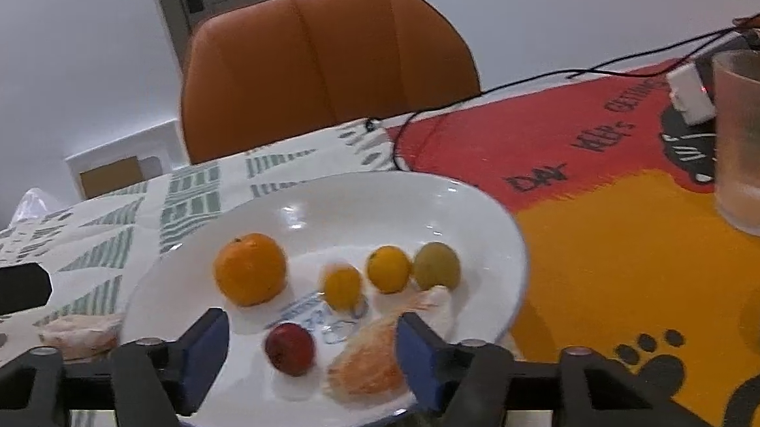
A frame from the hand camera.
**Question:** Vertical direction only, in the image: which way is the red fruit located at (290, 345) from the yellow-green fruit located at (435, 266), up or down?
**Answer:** down

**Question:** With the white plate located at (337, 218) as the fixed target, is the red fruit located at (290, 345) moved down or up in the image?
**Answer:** up

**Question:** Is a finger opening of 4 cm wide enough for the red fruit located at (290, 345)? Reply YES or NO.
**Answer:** YES

